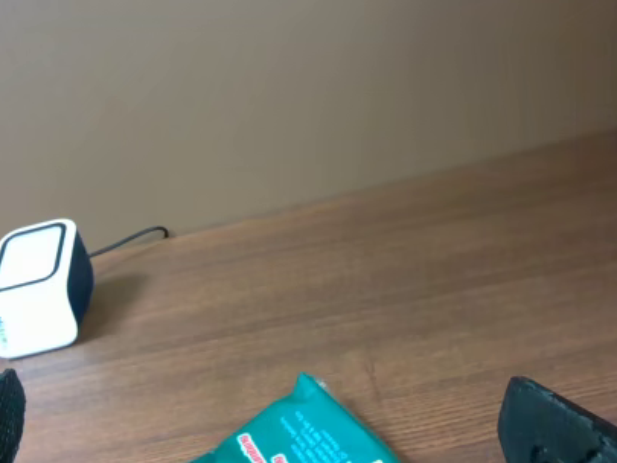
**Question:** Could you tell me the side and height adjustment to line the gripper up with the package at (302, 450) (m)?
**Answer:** 0.021 metres to the right and 0.156 metres down in the end effector's frame.

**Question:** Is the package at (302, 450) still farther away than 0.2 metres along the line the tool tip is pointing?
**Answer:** nope

